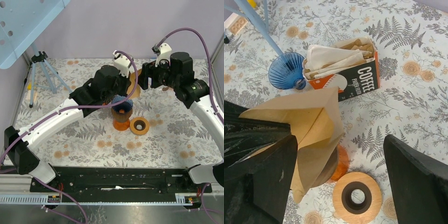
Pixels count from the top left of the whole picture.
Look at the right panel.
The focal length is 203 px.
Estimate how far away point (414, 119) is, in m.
0.448
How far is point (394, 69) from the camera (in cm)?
49.4
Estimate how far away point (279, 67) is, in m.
0.496
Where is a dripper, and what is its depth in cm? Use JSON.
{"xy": [343, 164], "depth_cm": 44.9}
